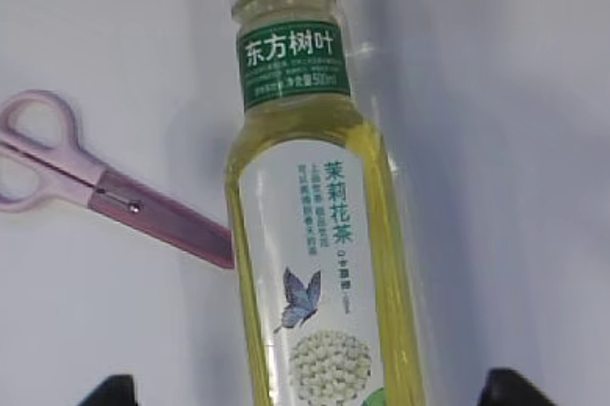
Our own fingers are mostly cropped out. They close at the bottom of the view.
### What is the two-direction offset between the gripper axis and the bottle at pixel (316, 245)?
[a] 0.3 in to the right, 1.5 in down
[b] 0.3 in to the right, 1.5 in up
a

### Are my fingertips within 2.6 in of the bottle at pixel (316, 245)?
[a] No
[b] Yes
a

